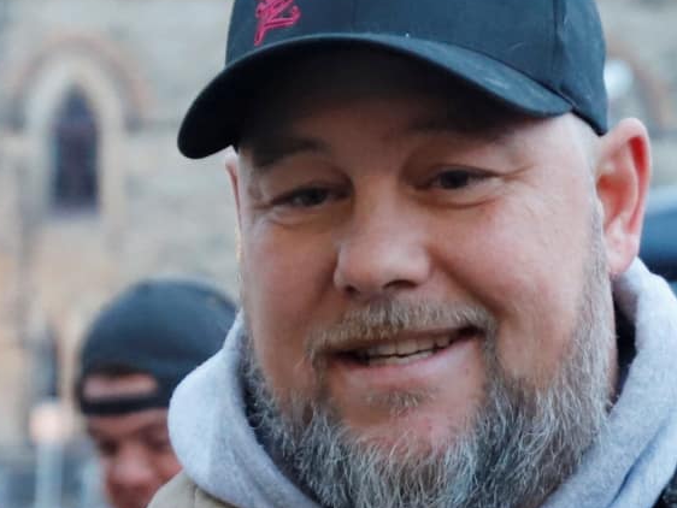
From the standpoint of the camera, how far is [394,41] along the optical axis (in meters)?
1.64

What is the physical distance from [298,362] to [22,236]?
932 inches

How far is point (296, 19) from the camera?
169 cm

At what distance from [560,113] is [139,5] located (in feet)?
77.9

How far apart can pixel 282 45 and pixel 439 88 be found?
0.54ft

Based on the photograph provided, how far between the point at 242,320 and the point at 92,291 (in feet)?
76.4

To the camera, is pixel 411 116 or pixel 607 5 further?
pixel 607 5

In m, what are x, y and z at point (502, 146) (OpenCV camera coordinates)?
(0.17, -0.11, 1.72)

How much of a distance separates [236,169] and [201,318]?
186cm

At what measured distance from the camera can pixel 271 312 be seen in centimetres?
178

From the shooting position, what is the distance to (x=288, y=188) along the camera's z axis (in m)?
1.77

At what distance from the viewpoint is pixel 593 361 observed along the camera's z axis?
1.79 m

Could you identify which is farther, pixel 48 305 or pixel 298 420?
pixel 48 305

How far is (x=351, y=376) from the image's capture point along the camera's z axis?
5.74 ft

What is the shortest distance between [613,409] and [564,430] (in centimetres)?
8

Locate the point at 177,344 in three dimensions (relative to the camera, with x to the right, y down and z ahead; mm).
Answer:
(-345, 196, 3709)

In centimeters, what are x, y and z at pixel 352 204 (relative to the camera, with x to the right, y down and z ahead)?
(1, -5, 174)

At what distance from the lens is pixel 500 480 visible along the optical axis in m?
1.72

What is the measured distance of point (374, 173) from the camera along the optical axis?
171 cm

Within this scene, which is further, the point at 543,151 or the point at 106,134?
the point at 106,134

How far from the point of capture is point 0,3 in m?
25.0
